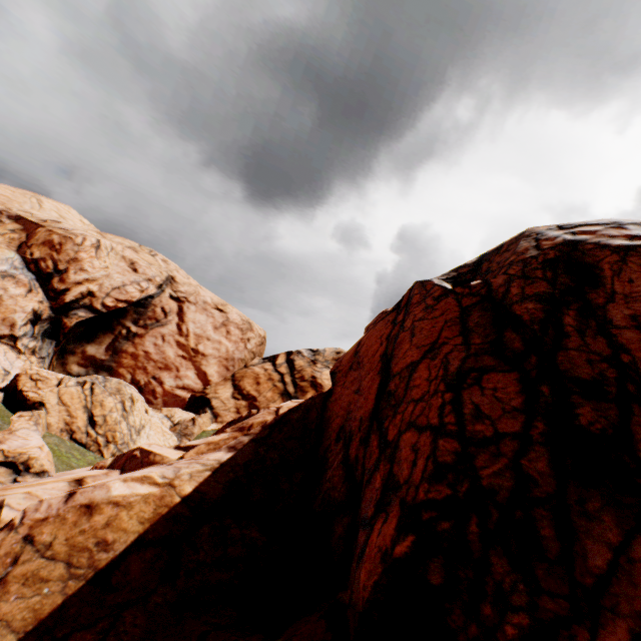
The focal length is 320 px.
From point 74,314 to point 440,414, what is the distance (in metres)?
35.9

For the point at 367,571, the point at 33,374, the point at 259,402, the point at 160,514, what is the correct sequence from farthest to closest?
the point at 259,402
the point at 33,374
the point at 160,514
the point at 367,571

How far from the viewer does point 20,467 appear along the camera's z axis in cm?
1556

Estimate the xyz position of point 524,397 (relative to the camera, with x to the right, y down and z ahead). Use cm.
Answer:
(434, 163, 683)

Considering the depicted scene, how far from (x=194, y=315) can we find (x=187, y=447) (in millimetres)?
24617

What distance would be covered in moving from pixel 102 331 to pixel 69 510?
3021 centimetres

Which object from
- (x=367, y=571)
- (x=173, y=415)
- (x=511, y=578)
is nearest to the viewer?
(x=511, y=578)

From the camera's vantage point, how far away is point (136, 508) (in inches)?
371

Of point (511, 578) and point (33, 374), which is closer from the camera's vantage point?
point (511, 578)

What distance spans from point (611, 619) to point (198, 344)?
39.6 meters

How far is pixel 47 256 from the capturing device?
1209 inches

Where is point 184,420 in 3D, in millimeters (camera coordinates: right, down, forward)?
(-13292, 9761, 31391)

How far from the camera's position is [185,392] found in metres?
37.1

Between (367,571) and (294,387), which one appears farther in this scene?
(294,387)

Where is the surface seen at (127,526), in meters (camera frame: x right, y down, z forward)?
(-5.46, 5.83, 9.08)

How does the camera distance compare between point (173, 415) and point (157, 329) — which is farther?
point (157, 329)

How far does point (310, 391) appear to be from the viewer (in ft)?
122

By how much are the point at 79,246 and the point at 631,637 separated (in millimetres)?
41444

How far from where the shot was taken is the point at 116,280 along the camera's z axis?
34062 millimetres

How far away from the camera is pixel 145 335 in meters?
36.4

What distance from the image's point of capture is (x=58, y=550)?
8.34 meters

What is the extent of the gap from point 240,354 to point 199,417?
11.2 meters

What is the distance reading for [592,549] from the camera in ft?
16.1
